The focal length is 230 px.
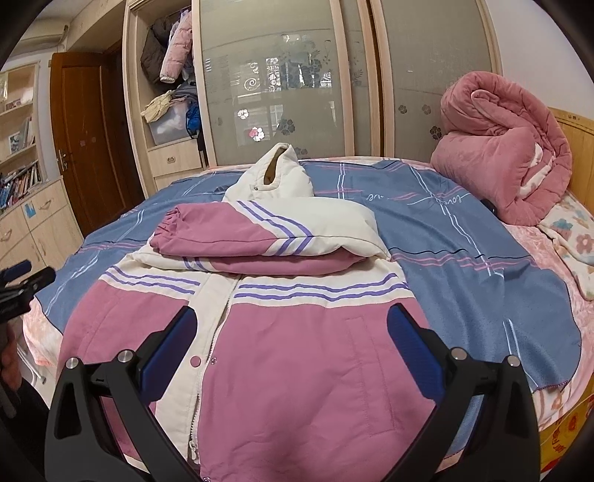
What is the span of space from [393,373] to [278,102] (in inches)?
48.09

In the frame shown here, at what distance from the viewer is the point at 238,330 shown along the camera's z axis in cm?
25.9

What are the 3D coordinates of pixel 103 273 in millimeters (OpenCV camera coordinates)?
(-373, 62, 329)

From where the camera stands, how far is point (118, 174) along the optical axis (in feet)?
5.860

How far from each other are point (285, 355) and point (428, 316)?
19.1 cm

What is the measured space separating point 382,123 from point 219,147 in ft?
3.006

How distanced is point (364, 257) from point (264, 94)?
3.549ft

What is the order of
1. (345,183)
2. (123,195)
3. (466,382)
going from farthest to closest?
(123,195), (345,183), (466,382)

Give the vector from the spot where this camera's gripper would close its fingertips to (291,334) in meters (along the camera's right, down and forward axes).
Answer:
(-0.004, 0.069, 0.117)

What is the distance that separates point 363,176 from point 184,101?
116.2 centimetres

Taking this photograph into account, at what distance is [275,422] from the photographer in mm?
169

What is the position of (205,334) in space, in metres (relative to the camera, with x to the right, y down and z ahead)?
(-0.112, 0.117, 0.258)

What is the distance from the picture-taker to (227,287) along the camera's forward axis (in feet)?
1.102

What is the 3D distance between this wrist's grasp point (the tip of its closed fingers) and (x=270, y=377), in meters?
0.130

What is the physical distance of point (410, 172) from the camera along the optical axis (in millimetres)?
818

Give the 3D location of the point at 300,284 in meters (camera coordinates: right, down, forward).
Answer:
(0.010, 0.059, 0.319)

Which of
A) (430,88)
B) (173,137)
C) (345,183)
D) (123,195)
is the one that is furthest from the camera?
(123,195)

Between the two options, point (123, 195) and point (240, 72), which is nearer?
point (240, 72)

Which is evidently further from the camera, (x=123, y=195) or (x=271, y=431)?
(x=123, y=195)

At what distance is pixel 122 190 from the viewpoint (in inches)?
73.75

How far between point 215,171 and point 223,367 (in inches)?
41.49

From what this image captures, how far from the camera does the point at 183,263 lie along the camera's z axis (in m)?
0.358

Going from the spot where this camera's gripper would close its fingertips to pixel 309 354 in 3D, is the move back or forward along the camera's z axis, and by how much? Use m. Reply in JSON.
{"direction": "forward", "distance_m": 0.091}

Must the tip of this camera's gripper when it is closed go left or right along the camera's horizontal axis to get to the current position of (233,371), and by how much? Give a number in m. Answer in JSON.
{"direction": "left", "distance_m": 0.067}

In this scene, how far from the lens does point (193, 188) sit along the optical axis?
85.8 cm

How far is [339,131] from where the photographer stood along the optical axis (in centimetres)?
107.8
